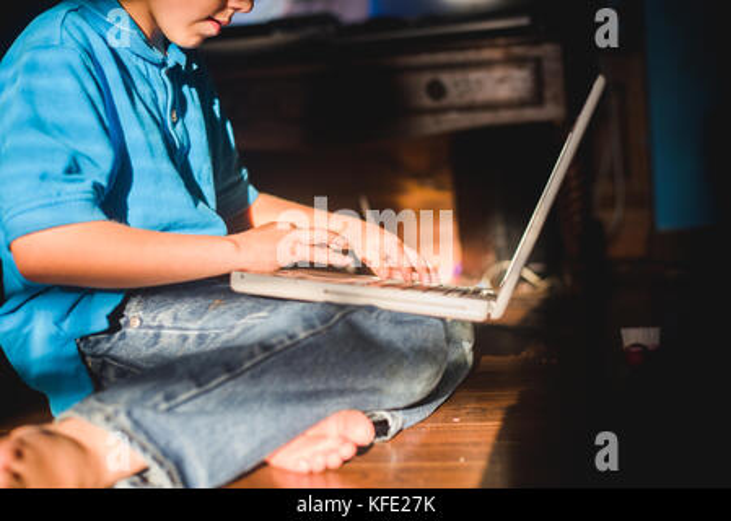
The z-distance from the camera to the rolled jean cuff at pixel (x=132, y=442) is 22.9 inches.
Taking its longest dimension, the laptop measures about 13.5 inches.
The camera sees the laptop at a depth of 26.0 inches.
